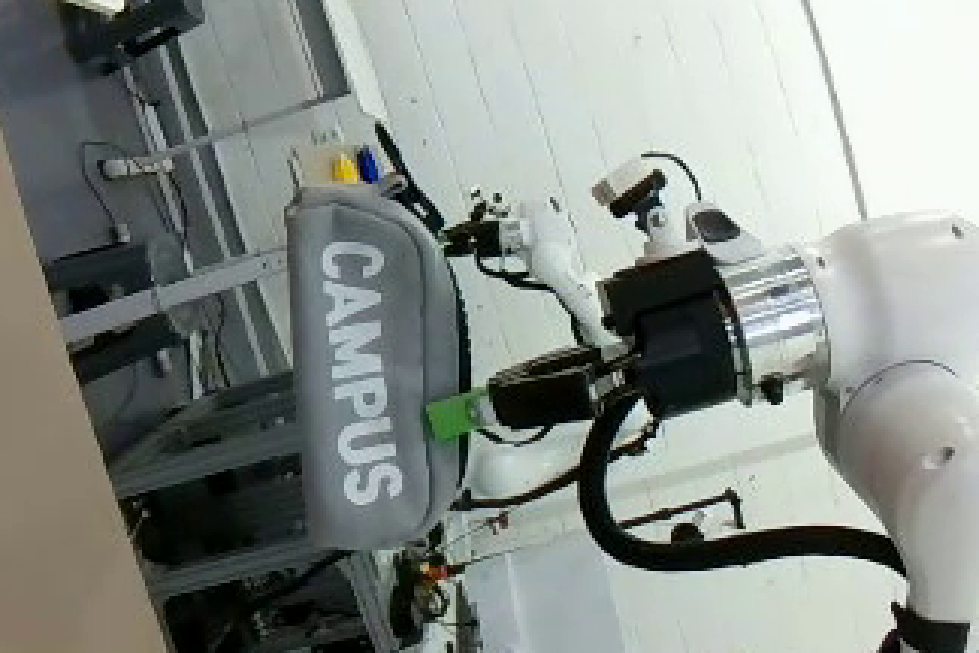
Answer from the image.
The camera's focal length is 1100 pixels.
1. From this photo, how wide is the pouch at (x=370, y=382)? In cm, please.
9.6 centimeters
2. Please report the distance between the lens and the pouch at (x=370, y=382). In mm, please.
607 millimeters
